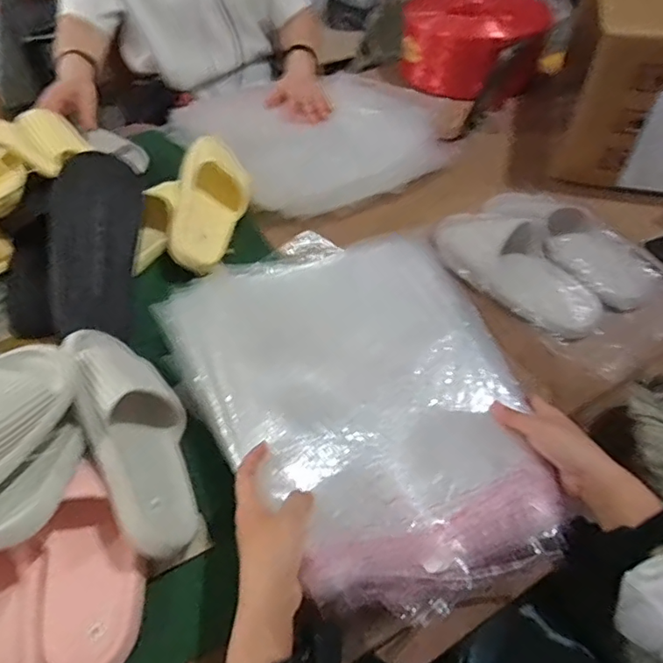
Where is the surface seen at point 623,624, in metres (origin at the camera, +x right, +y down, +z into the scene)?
(0.257, 0.258, 0.469)

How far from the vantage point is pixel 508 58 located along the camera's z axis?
84.5cm

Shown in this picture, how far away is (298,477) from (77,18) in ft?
3.092

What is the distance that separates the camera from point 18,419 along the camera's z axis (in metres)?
0.469

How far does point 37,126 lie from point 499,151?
0.700 meters

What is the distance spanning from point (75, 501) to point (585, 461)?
469 mm

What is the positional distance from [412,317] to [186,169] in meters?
0.405

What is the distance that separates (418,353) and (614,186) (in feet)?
1.638

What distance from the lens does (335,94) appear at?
99.5 cm

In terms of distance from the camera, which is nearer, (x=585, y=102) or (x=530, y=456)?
(x=530, y=456)

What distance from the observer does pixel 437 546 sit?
47.8 cm

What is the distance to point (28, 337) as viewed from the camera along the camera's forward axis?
70.0cm

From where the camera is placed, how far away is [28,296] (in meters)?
0.698

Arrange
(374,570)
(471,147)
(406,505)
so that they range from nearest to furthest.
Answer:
(374,570) → (406,505) → (471,147)

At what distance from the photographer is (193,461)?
0.561m

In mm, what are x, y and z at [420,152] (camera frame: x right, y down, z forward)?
(150, -299, 905)

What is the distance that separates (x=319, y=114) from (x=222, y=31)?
0.953 feet

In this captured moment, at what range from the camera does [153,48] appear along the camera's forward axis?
1.092 m

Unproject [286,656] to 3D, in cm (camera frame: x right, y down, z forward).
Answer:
(-3.2, 23.3, 37.8)

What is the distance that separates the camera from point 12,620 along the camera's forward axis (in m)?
0.462

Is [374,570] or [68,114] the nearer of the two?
[374,570]

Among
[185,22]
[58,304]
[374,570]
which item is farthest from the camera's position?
[185,22]

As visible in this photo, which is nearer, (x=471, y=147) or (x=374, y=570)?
(x=374, y=570)
